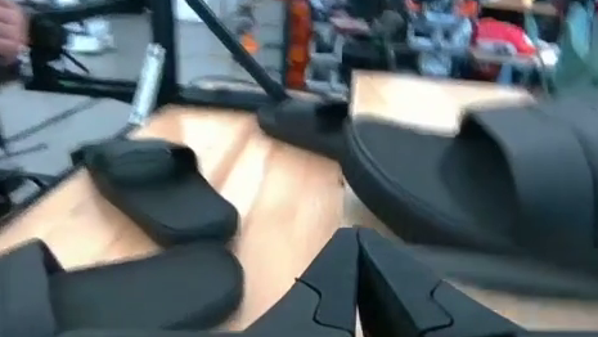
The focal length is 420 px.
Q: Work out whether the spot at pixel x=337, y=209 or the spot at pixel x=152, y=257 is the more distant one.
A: spot at pixel x=337, y=209
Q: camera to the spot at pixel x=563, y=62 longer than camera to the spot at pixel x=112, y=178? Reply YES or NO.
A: YES
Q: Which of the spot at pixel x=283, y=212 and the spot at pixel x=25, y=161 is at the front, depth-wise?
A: spot at pixel x=283, y=212
